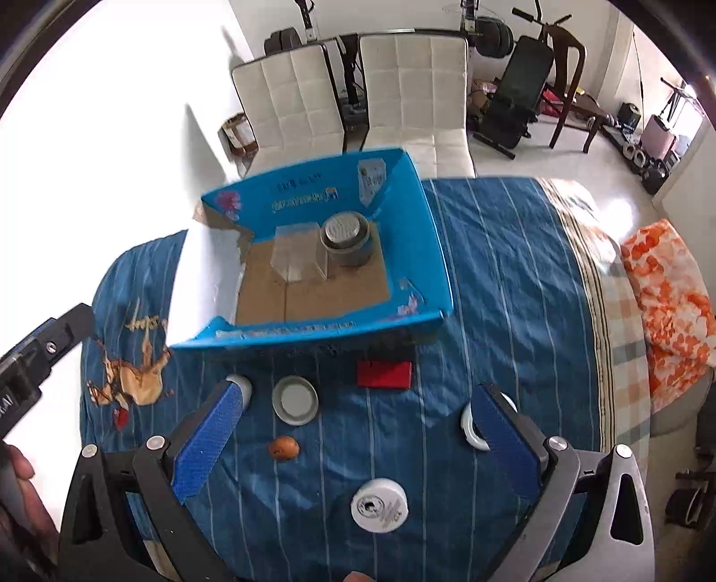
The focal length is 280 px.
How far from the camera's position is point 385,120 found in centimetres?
92.8

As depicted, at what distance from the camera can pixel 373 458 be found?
300 mm

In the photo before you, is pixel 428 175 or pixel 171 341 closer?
pixel 171 341

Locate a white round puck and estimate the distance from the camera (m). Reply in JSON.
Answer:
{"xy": [379, 504], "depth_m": 0.249}

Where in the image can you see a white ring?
(470, 425)

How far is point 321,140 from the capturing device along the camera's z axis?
0.984m

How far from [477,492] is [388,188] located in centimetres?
43.6

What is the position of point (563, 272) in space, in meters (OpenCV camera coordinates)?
(0.313, -0.046, 0.328)

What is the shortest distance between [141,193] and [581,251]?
1.139 m

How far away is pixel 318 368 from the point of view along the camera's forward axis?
0.350 meters

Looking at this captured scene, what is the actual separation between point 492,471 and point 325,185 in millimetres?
454

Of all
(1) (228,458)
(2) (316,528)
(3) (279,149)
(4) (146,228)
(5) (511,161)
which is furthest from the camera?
(5) (511,161)

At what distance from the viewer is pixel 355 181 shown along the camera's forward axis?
37.5 cm

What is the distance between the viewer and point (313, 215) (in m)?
0.417

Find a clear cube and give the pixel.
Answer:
[299, 258]

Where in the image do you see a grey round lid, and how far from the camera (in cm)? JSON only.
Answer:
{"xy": [296, 400], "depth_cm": 32.2}

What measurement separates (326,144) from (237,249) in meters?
0.786

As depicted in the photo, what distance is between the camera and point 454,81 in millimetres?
714

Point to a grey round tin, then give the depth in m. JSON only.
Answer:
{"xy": [347, 240], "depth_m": 0.349}

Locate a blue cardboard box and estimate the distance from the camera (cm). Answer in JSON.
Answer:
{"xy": [425, 237], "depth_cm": 29.9}

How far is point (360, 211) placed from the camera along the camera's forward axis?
41.4 cm

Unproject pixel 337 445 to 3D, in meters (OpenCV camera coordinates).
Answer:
(-0.023, 0.177, 0.312)

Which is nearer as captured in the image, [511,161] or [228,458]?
[228,458]
